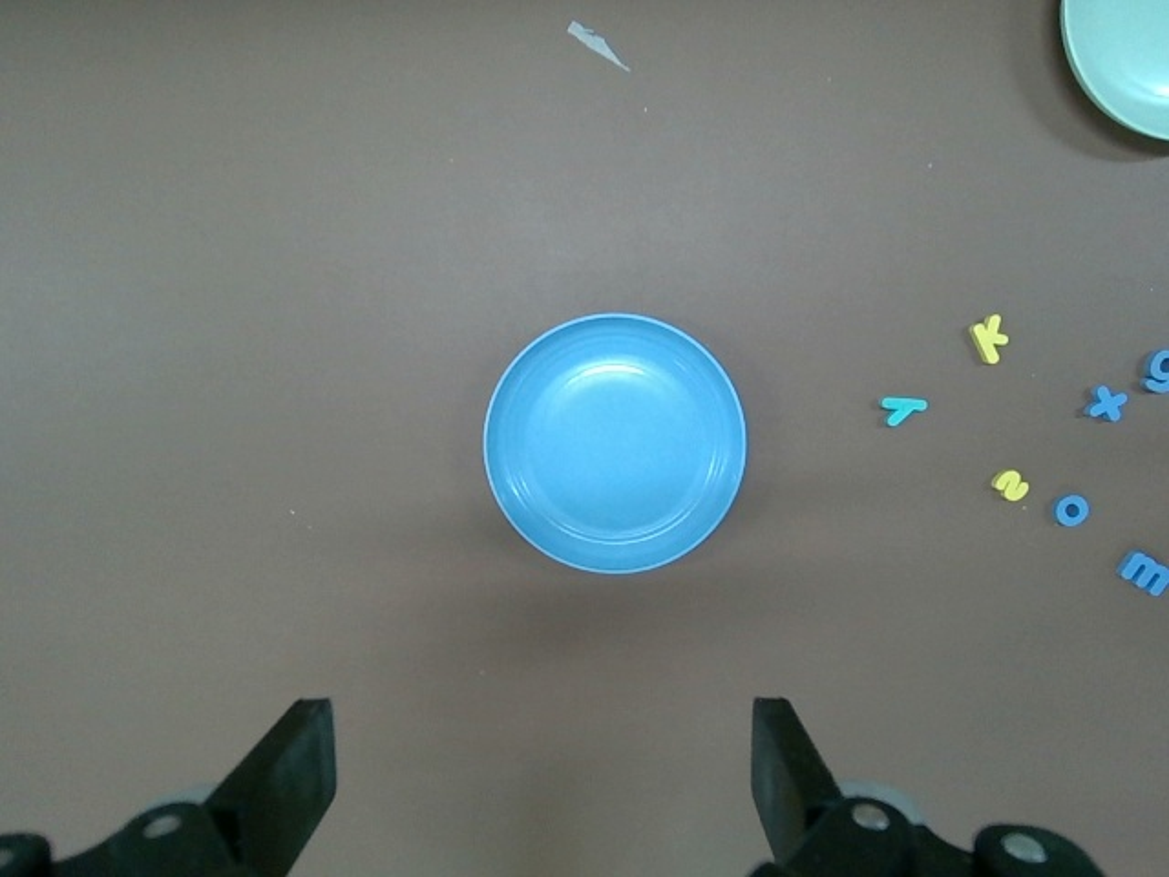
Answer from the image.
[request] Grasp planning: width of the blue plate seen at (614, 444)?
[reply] Approx. 19.9 cm
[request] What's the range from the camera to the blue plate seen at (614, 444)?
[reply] Approx. 55.1 cm
